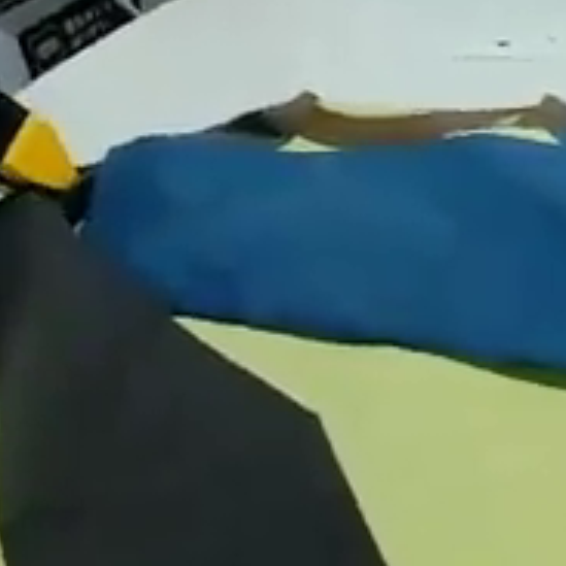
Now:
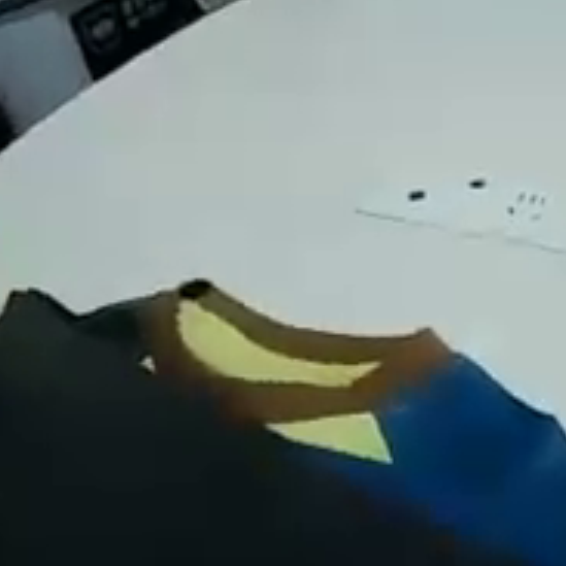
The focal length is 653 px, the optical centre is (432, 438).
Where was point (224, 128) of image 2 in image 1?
[274, 33]
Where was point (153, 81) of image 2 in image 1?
[171, 24]
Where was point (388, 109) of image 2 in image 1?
[427, 13]
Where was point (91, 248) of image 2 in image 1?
[177, 105]
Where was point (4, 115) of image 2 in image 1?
out of view
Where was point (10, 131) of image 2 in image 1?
out of view
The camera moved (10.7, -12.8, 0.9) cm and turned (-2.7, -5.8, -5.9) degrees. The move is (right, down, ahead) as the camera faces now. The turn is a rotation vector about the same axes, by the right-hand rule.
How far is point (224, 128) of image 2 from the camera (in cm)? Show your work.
Same point in image 1: (274, 33)
Lens distortion: too large to triangulate
Depth by eye ≈ 43.0 cm
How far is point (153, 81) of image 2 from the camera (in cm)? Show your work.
Same point in image 1: (171, 24)
Lens distortion: too large to triangulate
Depth by eye ≈ 53.4 cm
